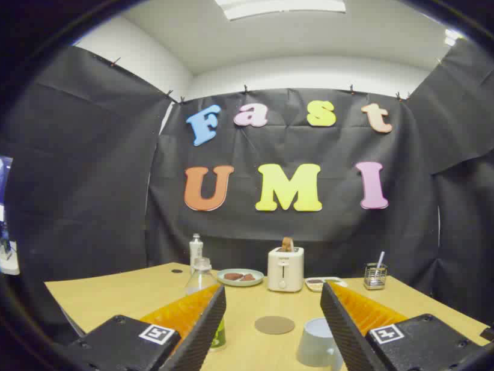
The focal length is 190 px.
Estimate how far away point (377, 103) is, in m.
1.02
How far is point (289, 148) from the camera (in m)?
1.06
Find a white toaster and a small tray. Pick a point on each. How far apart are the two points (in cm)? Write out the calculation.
White toaster: at (285, 269), depth ≈ 65.8 cm
Small tray: at (315, 284), depth ≈ 68.8 cm
Difference across the image ≈ 15.3 cm
Depth difference = 68.8 - 65.8 = 3.0 cm
Total distance = sqrt(difference across the image^2 + depth difference^2) = sqrt(15.3^2 + 3.0^2) = 15.6 cm
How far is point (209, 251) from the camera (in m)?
1.01
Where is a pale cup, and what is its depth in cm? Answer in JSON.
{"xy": [317, 344], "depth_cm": 20.7}
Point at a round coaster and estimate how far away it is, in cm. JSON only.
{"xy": [274, 325], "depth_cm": 38.1}
